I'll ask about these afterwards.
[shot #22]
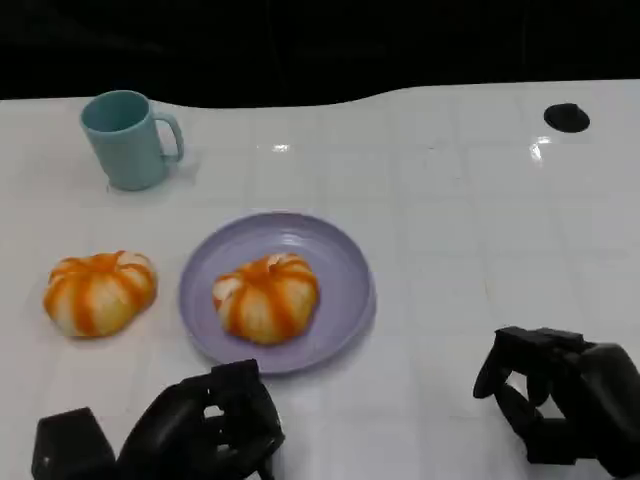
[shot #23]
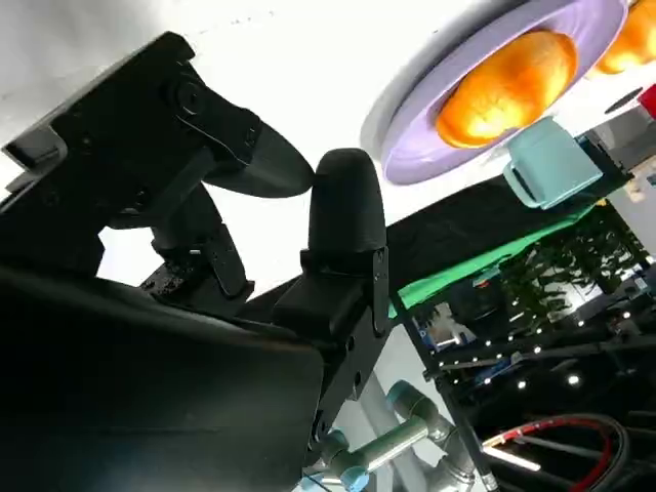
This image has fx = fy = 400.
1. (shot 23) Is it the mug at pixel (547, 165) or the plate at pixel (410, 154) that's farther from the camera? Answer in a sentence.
In terms of distance to the camera, between the mug at pixel (547, 165) and the plate at pixel (410, 154) the larger belongs to the mug.
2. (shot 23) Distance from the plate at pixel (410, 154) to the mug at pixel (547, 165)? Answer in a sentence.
The distance of the mug at pixel (547, 165) from the plate at pixel (410, 154) is about 229mm.
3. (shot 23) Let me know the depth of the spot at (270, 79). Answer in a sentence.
The spot at (270, 79) sits 193mm from the camera.
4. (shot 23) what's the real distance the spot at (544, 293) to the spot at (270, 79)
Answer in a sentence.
From the spot at (544, 293) to the spot at (270, 79) it is 4431mm.
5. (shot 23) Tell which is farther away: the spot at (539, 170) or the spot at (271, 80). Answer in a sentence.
Between the spot at (539, 170) and the spot at (271, 80), the greater distance from the camera belongs to the spot at (539, 170).
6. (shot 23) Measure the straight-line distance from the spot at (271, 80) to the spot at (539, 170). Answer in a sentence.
The spot at (539, 170) lies at a distance from the spot at (271, 80) of about 409mm.
